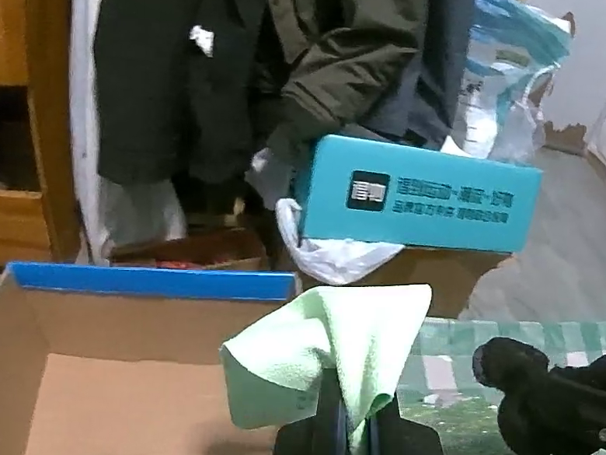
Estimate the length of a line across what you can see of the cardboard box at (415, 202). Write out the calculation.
Real size ≈ 13.3 cm
Opposite edges: (410, 245), (423, 150)
Size in the image = √((423 - 410)² + (245 - 150)²) = 96 px
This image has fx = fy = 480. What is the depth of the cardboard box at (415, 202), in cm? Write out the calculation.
Depth = focal length · real size / size in the image = 480 · 13.3 / 96 = 66.5 cm
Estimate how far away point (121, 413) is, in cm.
34.3
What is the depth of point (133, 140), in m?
0.554
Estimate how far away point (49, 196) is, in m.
0.711
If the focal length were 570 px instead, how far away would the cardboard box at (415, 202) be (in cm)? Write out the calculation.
Depth = focal length · real size / size in the image = 570 · 13.3 / 96 = 79.0 cm
